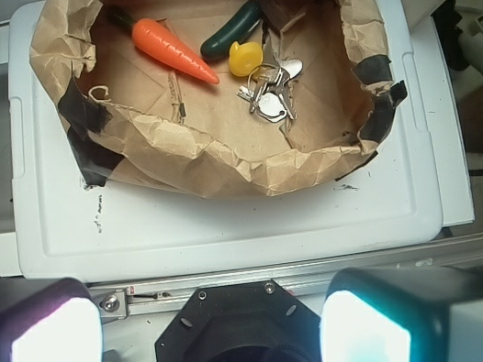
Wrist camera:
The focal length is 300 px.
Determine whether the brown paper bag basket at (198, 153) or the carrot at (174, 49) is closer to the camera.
the brown paper bag basket

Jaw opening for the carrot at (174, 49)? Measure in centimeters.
approx. 2.8 cm

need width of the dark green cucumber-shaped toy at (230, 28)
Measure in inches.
approx. 1.0 in

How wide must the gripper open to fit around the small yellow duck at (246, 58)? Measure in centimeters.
approx. 3.2 cm

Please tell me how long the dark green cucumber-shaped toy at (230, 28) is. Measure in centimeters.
approx. 7.6 cm

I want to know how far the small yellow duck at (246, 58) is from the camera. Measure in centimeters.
approx. 28.1 cm

